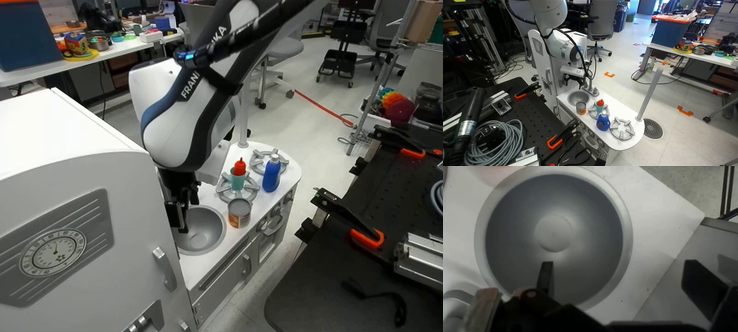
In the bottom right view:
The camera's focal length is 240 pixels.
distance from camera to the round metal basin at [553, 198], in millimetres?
Roughly 265mm.
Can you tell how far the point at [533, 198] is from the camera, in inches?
About 10.1in from the camera.
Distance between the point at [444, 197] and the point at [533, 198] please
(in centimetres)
Straight line: 8.8cm.
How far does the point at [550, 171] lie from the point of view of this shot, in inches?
The depth is 9.4in.
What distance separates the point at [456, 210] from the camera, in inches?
Close to 9.4in.
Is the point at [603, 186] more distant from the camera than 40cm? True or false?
false
